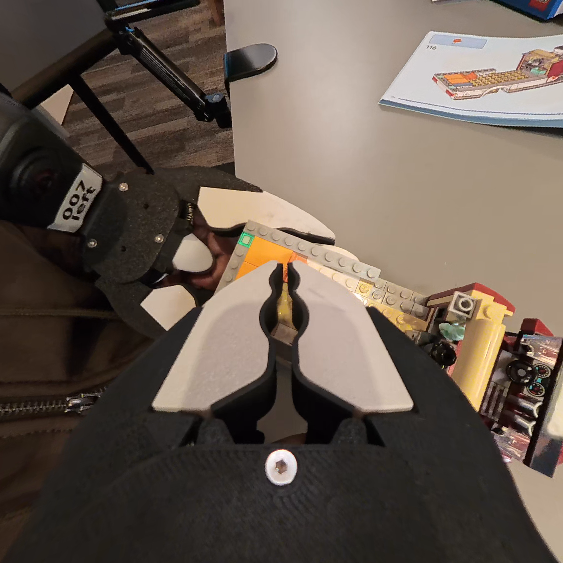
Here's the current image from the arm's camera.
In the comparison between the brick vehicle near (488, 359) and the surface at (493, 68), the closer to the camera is the brick vehicle near (488, 359).
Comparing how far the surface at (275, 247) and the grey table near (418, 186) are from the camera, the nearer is the surface at (275, 247).
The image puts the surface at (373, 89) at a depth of eleven inches.
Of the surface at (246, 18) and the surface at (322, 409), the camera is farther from the surface at (246, 18).
